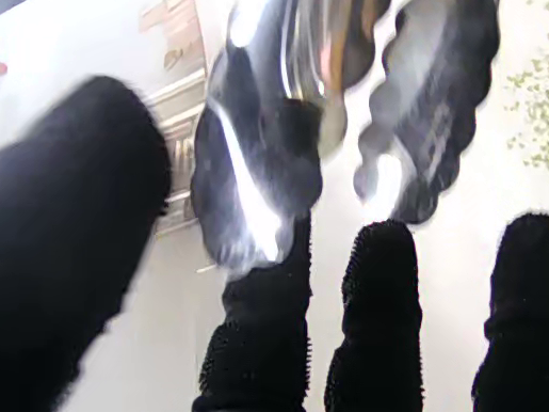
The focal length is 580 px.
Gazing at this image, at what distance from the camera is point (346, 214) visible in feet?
2.255

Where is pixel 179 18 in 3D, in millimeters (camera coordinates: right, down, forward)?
(-156, -315, 1017)

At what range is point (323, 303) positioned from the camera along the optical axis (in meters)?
0.658

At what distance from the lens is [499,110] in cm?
66.7

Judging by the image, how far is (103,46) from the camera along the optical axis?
1088 mm

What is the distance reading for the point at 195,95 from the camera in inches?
36.11

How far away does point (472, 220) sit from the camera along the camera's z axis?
0.625m

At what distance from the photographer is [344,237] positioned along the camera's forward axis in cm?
67.7

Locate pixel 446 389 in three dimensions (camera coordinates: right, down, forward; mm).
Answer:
(174, 184, 568)

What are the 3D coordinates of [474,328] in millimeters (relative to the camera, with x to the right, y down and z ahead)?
(207, 125, 577)

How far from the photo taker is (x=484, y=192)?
0.632 meters

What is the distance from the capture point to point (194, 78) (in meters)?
0.936
